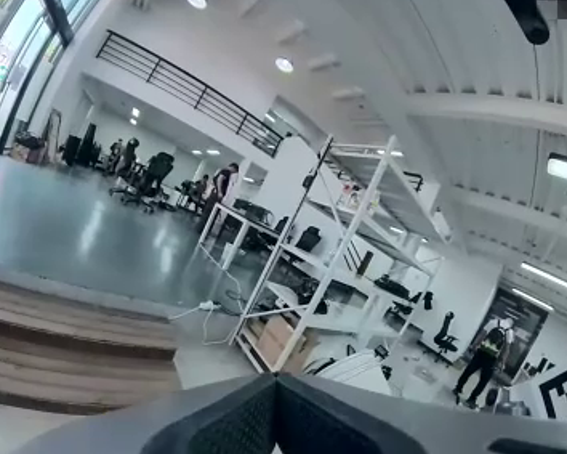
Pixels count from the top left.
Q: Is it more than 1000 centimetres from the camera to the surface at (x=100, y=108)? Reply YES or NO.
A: NO.
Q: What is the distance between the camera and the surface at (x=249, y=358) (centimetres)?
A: 178.5
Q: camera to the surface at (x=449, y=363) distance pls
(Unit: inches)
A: 191.1
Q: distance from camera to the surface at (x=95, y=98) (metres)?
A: 6.134
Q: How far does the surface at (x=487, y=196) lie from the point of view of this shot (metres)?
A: 3.013
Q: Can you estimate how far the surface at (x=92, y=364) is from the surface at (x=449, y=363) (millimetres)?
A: 7047
